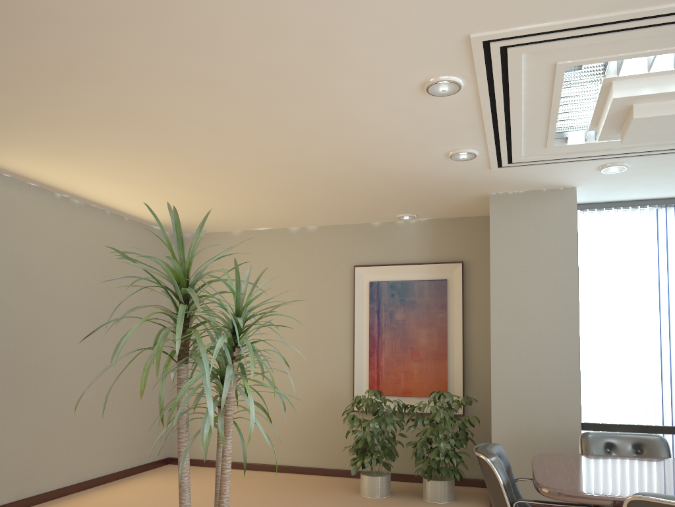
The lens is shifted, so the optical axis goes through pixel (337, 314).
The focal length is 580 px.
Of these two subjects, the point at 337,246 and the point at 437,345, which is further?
the point at 337,246

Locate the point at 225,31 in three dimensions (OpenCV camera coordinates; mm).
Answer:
(-556, -1404, 2878)

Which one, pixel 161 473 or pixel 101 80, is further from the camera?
pixel 161 473

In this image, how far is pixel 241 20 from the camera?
278 cm

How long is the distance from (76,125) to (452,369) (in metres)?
4.47

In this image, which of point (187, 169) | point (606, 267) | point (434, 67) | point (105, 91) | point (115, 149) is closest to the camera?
point (434, 67)

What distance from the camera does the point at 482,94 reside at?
352 cm

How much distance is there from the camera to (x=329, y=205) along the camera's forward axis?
6.23 meters

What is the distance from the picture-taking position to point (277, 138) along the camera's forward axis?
14.1ft

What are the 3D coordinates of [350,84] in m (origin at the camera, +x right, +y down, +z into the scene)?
(0.08, -1.36, 3.43)

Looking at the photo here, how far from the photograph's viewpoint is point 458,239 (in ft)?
22.0

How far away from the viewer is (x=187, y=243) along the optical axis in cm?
777

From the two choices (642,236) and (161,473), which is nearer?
(642,236)

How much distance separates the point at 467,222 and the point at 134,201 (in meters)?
3.67

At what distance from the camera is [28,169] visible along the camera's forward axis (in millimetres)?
5100

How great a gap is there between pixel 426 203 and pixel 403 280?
3.45 feet

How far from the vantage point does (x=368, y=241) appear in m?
7.02

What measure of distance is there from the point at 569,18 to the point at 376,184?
2800mm

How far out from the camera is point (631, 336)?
594 centimetres

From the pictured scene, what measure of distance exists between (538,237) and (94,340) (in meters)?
4.74

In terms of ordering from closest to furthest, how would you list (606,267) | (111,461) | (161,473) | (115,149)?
(115,149) < (606,267) < (111,461) < (161,473)

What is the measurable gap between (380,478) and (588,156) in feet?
11.7

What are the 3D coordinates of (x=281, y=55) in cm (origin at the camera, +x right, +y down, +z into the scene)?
(-30, -139, 311)
